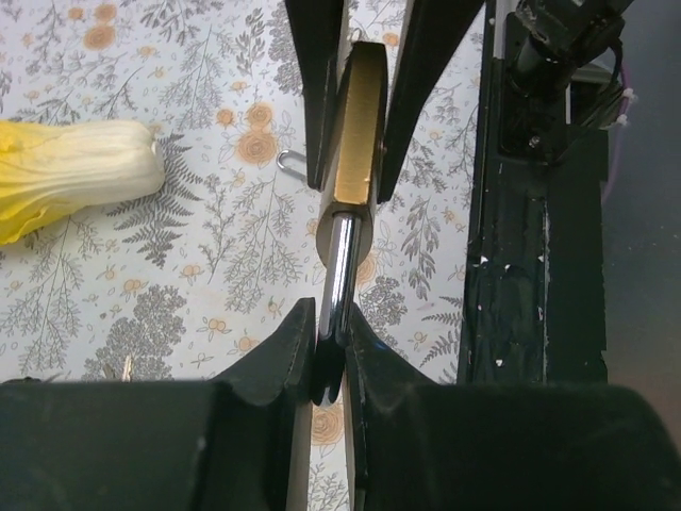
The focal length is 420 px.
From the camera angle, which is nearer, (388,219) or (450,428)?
(450,428)

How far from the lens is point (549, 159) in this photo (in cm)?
43.7

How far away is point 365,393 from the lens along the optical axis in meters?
0.071

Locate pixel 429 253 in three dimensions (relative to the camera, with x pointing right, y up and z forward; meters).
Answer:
(0.096, 0.005, 0.412)

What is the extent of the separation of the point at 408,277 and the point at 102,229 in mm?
316

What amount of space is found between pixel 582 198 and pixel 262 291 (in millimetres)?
340

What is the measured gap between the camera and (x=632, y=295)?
0.395 meters

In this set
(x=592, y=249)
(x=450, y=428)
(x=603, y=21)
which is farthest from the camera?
(x=592, y=249)

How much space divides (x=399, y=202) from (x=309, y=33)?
0.331m

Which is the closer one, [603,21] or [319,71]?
[319,71]

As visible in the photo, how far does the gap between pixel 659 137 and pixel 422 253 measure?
0.980 feet

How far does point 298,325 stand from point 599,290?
38.8cm

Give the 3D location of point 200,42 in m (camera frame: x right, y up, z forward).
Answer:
(-0.161, 0.266, 0.507)

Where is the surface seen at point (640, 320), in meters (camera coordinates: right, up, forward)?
(0.289, -0.058, 0.387)

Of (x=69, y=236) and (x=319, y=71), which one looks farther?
(x=69, y=236)

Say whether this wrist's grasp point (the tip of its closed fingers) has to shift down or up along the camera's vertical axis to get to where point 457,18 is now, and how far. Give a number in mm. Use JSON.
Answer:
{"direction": "up", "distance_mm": 77}

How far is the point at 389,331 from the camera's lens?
1.276 ft

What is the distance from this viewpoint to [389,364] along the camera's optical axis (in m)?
0.088

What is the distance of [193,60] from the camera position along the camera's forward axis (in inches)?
19.64

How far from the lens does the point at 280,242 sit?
420mm

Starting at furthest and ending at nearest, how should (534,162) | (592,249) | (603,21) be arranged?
(534,162) > (592,249) > (603,21)

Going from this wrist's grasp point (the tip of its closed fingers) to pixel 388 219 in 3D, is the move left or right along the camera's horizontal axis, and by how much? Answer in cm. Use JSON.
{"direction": "right", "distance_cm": 5.9}

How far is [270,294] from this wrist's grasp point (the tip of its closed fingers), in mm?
261

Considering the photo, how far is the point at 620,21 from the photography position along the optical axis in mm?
354

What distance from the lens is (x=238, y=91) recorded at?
48.2 centimetres

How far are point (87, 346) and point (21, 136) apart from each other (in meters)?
0.199

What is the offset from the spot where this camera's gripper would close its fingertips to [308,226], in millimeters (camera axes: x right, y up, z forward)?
(-23, 52, 276)
